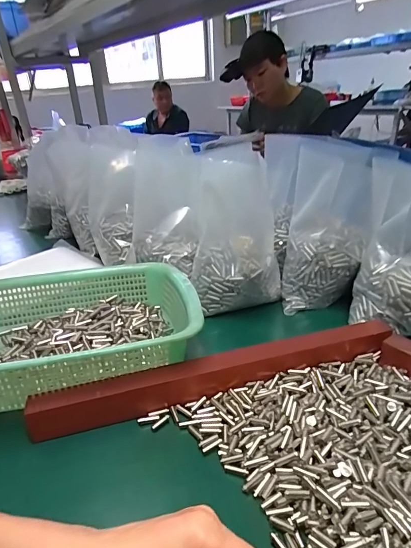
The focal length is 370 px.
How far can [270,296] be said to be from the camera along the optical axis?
557 mm

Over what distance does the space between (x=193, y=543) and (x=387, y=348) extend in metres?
0.30

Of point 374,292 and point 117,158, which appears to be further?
point 117,158

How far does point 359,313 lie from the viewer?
486 millimetres

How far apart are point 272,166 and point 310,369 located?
0.35 metres

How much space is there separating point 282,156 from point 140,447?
1.534 feet

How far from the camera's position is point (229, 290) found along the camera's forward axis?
524 mm

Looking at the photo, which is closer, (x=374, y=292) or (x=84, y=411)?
(x=84, y=411)

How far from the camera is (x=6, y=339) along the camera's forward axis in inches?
19.05

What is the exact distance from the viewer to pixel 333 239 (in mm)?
521

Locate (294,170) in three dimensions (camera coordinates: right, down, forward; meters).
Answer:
(0.133, -0.154, 0.566)

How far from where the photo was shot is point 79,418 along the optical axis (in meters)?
0.35

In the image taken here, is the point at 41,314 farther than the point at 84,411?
Yes

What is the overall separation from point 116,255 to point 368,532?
1.821 feet

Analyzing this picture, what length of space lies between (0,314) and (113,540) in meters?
0.40

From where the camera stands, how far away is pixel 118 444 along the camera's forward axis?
0.36 meters

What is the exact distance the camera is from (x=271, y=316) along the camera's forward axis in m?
0.56

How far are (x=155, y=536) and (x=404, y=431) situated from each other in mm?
242

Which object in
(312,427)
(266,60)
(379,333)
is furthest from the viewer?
(266,60)

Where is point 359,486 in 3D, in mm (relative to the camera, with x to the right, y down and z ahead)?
(115, 159, 276)

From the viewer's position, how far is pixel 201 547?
0.647 ft

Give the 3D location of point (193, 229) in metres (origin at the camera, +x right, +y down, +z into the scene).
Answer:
(-0.020, -0.076, 0.648)

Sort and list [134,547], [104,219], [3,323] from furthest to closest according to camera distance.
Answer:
[104,219], [3,323], [134,547]
